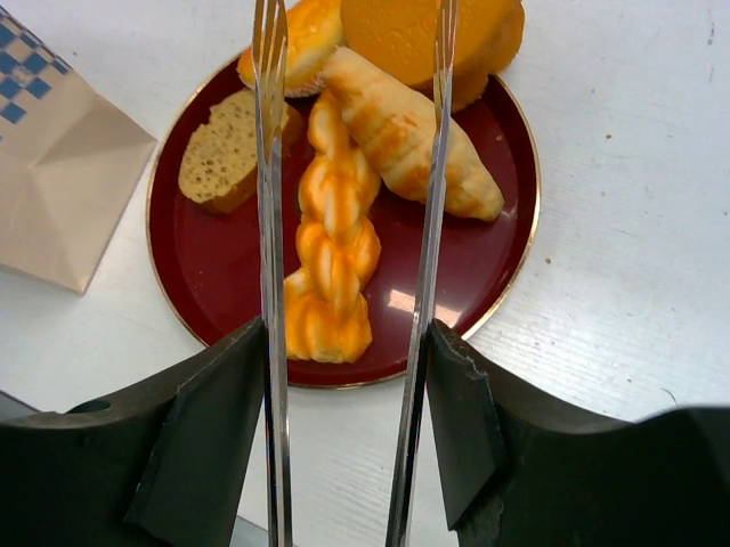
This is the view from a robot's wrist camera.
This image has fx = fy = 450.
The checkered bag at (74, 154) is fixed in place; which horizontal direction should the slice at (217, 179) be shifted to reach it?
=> left
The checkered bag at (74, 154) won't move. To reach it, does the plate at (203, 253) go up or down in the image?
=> up
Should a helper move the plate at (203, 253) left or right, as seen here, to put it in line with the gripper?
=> right
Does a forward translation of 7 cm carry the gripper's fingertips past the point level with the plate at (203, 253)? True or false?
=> false
